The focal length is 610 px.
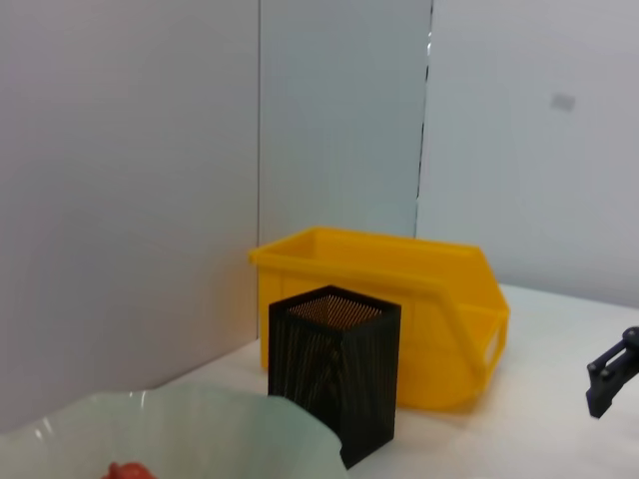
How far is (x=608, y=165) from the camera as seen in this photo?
859mm

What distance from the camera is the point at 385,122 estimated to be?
2.805 ft

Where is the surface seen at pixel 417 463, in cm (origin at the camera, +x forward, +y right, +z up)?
(45.1, 7.7, -16.3)

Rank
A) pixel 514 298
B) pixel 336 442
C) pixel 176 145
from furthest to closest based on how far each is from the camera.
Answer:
pixel 514 298 → pixel 176 145 → pixel 336 442

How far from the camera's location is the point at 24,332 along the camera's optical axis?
436mm

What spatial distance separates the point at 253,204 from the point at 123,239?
16.7 centimetres

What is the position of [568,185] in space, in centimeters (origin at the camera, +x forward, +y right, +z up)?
(88.7, 37.0, 8.3)

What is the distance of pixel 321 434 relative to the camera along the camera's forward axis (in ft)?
1.22

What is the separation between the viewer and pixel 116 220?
487 millimetres

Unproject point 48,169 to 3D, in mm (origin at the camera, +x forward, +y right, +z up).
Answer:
(432, -186, 52)

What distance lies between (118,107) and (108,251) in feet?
0.37

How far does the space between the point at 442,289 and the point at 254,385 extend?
0.20 metres

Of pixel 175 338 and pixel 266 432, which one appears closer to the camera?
pixel 266 432

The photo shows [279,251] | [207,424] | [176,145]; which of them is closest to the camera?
[207,424]

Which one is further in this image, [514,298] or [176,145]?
[514,298]

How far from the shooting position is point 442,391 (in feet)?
1.68

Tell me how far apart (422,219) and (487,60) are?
0.853 ft

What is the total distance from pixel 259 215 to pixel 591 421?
365mm

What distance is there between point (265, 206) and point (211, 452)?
293 millimetres

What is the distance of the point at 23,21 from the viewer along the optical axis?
401 millimetres

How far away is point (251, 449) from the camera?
0.41 m

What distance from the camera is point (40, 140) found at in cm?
42.3

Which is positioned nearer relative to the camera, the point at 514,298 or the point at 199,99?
the point at 199,99
